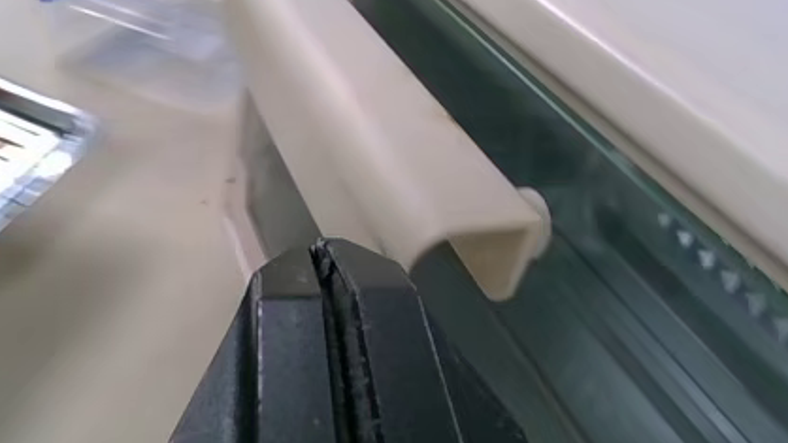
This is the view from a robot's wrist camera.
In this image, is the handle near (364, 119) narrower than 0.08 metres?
yes

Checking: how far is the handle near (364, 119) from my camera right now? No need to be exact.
approximately 14 centimetres

